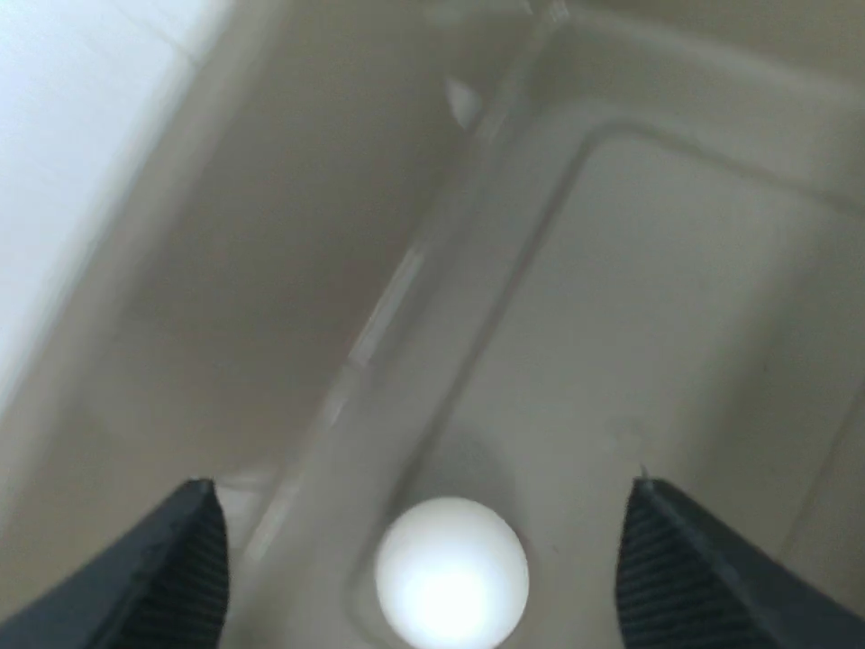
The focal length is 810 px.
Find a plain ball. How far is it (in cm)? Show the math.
Location: (450, 557)
Opposite edges: (375, 573), (528, 573)
Span in pixels = 528 - 375 = 153 px
Real span ≈ 4.5 cm
Distance = focal length × real span / span in pixels = 810 × 4.5 / 153 = 23.8 cm
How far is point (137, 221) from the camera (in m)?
0.178
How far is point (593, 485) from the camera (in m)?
0.238
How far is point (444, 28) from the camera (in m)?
0.239
